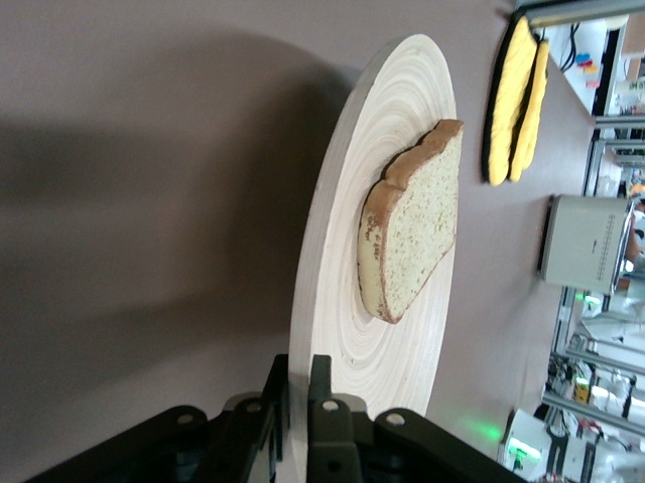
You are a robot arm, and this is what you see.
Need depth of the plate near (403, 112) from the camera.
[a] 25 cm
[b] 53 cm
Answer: a
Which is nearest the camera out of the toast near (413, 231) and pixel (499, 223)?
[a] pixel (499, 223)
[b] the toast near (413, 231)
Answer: b
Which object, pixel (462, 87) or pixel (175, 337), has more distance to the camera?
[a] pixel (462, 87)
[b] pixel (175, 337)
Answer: a
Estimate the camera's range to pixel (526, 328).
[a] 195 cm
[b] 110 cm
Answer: b
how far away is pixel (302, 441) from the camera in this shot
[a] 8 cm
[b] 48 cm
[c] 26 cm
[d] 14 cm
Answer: d
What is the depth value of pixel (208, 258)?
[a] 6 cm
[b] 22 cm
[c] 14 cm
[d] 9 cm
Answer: b
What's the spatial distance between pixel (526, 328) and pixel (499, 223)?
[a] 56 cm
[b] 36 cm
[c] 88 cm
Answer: a
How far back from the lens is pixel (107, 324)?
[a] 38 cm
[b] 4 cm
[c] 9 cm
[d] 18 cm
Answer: d
